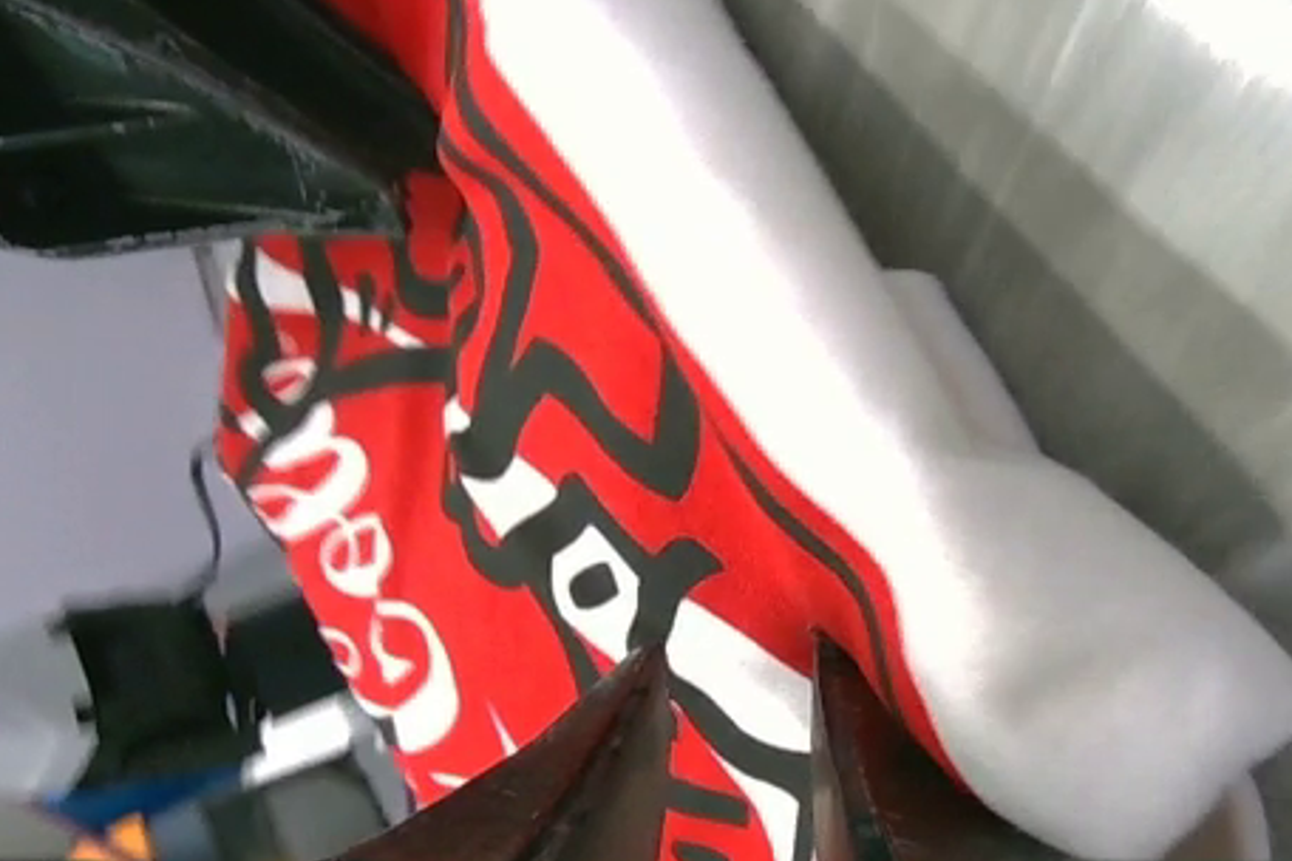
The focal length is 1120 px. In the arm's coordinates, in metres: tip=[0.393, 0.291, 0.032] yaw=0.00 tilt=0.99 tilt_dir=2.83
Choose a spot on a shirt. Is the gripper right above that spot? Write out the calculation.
Shirt: pixel (701, 287)
Spot straight below the gripper: (764, 662)
Gap right in the image ≈ 0.003 m
Gap up in the image ≈ 0.057 m
Image right, in the arm's axes = (cos(yaw), sin(yaw)) = (cos(0.00), sin(0.00)) = (1.000, 0.000)
Image up, in the arm's axes = (-sin(yaw), cos(yaw)) = (0.000, 1.000)
Move = gap right × image right + gap up × image up = 0.003 × (1.000, 0.000) + 0.057 × (0.000, 1.000) = (0.003, 0.057) m
Target = tip + move = (0.393, 0.291) + (0.003, 0.057) = (0.396, 0.348) m
Length of the move = √(0.003² + 0.057²) = 0.057 m
Lined up (within 0.02 m)? 0.057 ≥ 0.02, so no
